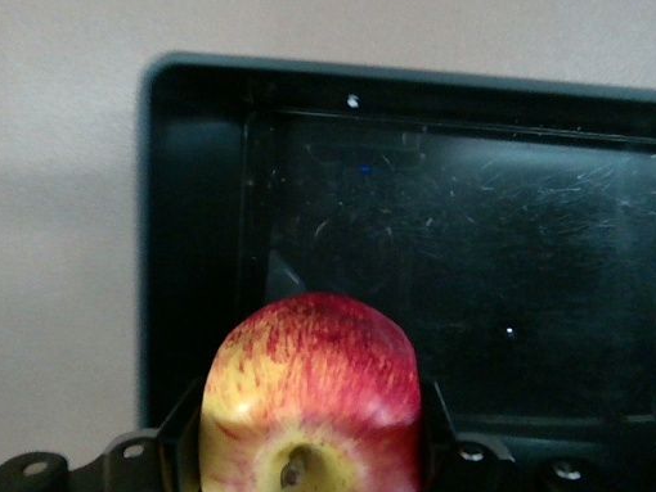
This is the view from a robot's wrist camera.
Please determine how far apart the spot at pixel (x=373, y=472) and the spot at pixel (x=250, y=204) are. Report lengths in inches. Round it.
The vector from the spot at pixel (x=373, y=472) to the spot at pixel (x=250, y=204) has a length of 7 inches.
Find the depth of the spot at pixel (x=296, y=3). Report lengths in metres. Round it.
The spot at pixel (x=296, y=3) has a depth from the camera of 0.25 metres.
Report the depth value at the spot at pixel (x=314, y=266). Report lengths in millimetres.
The depth of the spot at pixel (x=314, y=266) is 270 millimetres.
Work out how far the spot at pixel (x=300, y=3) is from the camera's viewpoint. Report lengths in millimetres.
The spot at pixel (x=300, y=3) is at a depth of 245 millimetres.
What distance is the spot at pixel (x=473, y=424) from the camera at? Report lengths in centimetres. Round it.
From the viewpoint of this photo, the spot at pixel (x=473, y=424) is 28 centimetres away.
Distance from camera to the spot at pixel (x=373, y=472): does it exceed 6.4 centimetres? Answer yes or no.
yes
